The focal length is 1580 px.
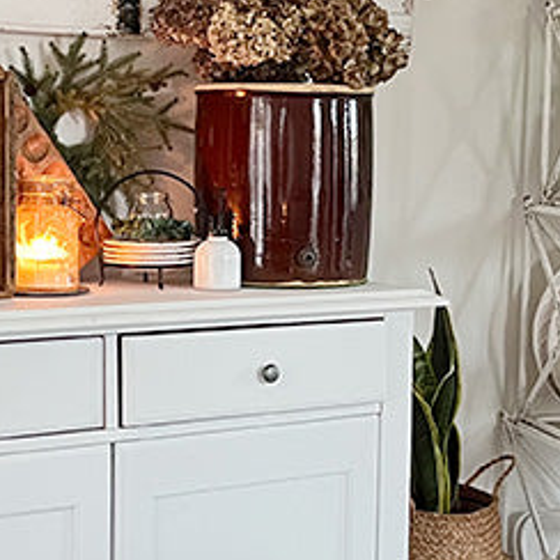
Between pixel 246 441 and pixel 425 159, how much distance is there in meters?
0.92

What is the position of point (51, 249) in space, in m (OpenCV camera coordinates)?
(-0.36, -0.05, 2.47)

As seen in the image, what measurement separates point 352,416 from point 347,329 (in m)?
0.15

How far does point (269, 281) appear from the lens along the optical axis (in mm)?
2627

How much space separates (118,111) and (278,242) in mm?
370

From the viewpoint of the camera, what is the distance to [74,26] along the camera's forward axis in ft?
8.81

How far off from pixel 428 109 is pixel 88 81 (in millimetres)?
772

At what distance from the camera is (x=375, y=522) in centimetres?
262

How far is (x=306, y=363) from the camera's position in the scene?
8.28 feet

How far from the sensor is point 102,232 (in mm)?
2695

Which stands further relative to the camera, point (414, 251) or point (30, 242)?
point (414, 251)

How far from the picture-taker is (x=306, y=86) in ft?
8.52

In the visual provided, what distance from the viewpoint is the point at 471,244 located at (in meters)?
3.24

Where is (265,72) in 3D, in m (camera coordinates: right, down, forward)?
(-0.03, -0.34, 2.61)

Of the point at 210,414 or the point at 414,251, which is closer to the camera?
the point at 210,414

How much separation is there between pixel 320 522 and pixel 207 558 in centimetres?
22

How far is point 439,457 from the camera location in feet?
9.68

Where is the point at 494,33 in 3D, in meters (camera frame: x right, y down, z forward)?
(0.43, -0.50, 3.23)

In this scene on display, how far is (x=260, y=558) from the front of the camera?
250cm

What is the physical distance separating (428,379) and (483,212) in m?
0.44
